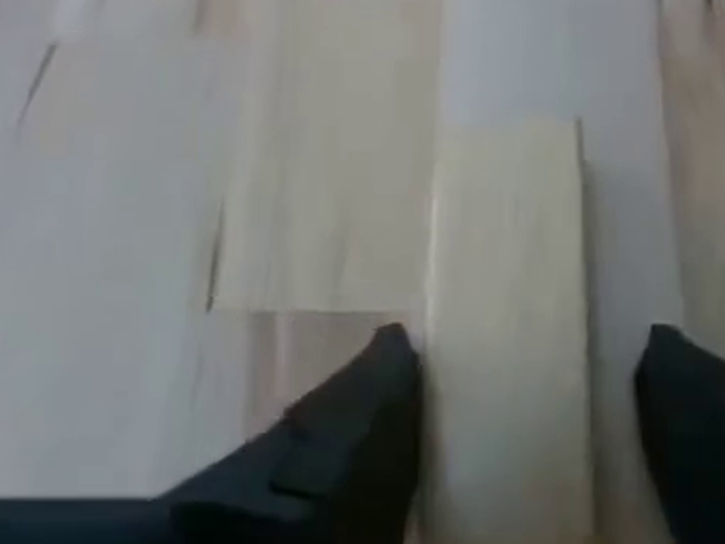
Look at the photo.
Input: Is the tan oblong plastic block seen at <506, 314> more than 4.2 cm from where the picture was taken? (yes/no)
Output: Yes.
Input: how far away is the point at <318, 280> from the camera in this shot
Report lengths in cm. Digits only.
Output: 12.5
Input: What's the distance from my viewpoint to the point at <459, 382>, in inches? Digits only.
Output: 3.7
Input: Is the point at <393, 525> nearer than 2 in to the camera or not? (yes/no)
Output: No.
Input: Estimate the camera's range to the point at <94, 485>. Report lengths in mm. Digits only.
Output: 121
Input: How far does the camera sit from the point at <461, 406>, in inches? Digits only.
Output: 3.7
